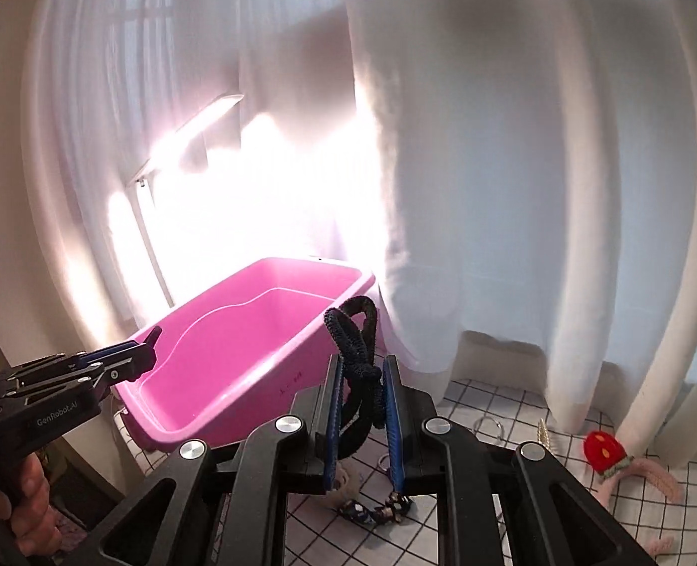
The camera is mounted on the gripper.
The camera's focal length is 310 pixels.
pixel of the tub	239,355
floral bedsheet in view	0.
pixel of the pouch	No pouch in this image.
